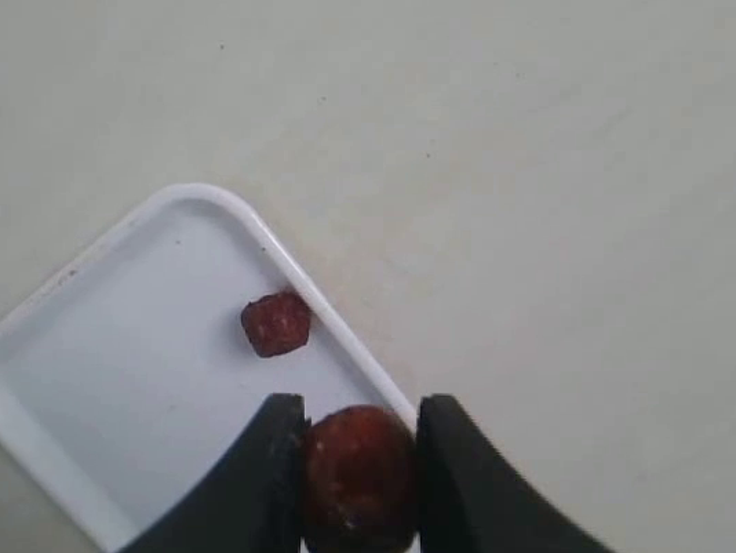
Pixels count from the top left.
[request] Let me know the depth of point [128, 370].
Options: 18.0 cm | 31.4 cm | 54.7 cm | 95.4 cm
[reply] 31.4 cm
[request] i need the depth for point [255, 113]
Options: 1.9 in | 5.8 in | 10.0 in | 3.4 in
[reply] 10.0 in
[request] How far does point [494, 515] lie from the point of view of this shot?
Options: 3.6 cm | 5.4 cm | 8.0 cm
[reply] 8.0 cm
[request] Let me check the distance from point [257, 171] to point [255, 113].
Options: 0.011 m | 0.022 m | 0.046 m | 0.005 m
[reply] 0.022 m
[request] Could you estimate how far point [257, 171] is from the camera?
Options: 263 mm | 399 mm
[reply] 263 mm
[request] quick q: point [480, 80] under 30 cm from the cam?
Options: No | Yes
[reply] Yes
